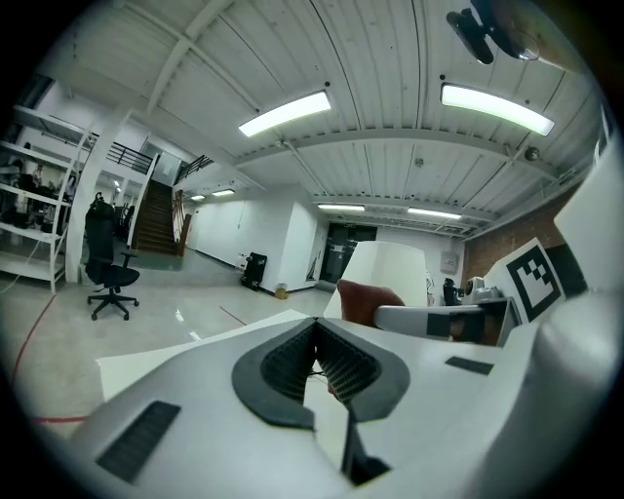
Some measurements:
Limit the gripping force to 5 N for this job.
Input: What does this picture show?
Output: A fisheye view from a gripper looks out over a large indoor workspace with a white metal ceiling, a staircase, shelving and an office chair.
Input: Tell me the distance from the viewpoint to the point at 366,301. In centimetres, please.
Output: 15
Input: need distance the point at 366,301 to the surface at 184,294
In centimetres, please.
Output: 297
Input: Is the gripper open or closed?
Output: The gripper looks closed, with its finger tips together.
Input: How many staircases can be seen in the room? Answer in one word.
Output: One
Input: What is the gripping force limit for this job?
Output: 5 N
